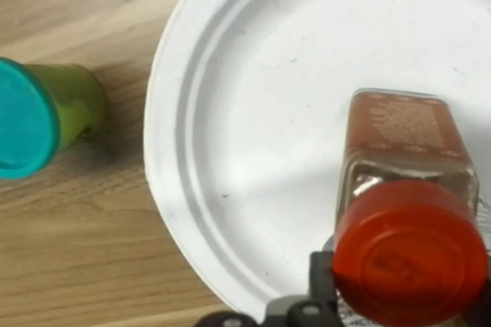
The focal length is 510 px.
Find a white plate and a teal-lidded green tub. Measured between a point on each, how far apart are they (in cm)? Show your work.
White plate: at (277, 99), depth ≈ 24.4 cm
Teal-lidded green tub: at (5, 116), depth ≈ 21.9 cm
Difference across the image ≈ 11.5 cm
Depth difference = 24.4 − 21.9 = 2.5 cm
Total distance = √(difference across the image² + depth difference²) = √(11.5² + 2.5²) = 11.8 cm
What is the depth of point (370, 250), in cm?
14.4
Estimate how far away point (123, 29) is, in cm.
24.7
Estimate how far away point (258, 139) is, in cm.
25.3
